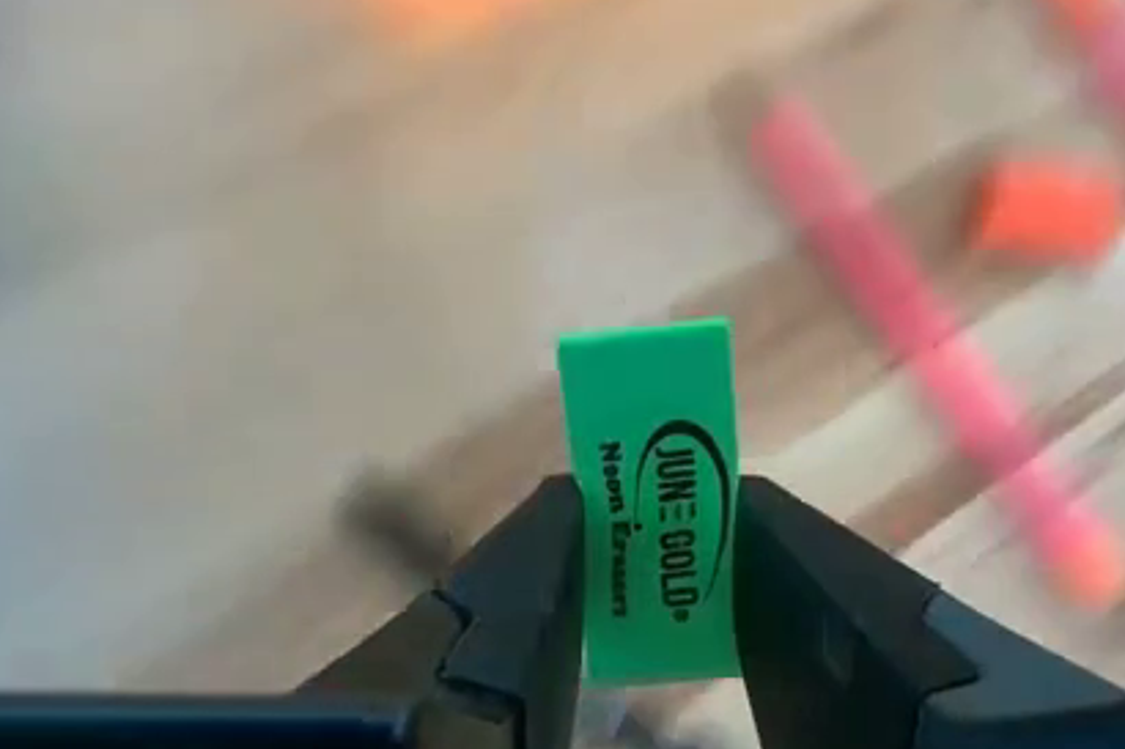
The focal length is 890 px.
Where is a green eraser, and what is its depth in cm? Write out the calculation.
Position in the image: (646, 374)
Edges: (642, 331), (673, 678)
Size in pixels = √((673 − 642)² + (678 − 331)²) = 348 px
True size ≈ 4.1 cm
Depth = focal length × true size / size in pixels = 890 × 4.1 / 348 = 10.5 cm
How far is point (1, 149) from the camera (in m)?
0.17
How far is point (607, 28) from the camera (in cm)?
20.4
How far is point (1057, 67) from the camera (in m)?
0.25
